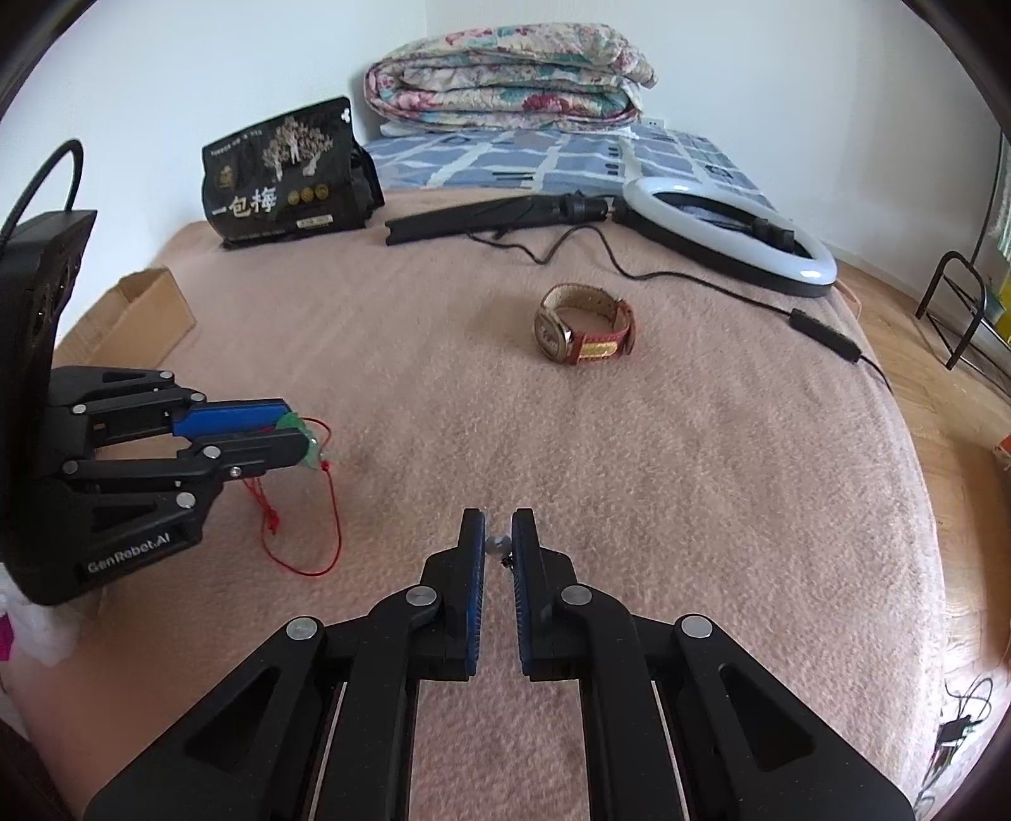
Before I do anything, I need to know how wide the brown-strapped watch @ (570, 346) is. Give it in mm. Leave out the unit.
57
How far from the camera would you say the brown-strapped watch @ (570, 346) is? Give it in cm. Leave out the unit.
20.0
